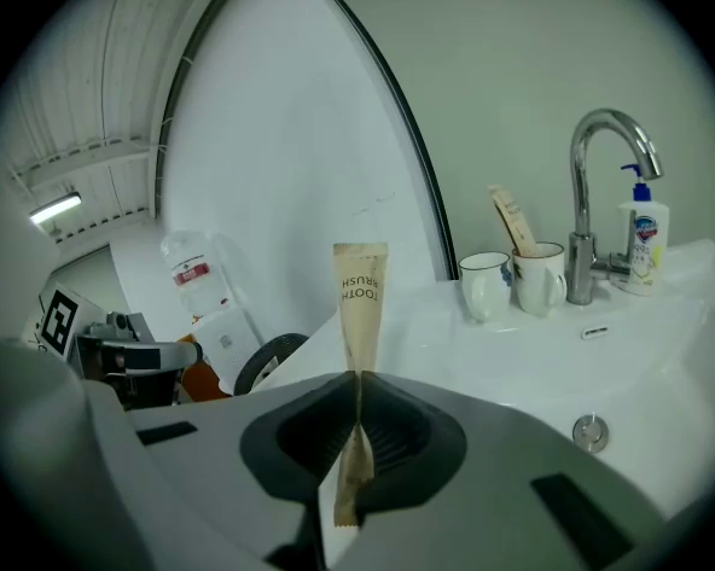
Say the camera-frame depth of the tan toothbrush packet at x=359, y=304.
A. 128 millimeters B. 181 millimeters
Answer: A. 128 millimeters
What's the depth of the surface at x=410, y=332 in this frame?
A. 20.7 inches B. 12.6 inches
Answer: B. 12.6 inches
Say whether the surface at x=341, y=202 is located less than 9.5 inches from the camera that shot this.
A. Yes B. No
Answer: B. No
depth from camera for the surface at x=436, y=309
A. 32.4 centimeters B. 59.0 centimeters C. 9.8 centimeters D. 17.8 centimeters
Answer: A. 32.4 centimeters
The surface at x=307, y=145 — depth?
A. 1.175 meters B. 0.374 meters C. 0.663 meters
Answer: B. 0.374 meters
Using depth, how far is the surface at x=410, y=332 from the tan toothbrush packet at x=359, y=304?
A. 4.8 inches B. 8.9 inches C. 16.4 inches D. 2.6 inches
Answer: B. 8.9 inches
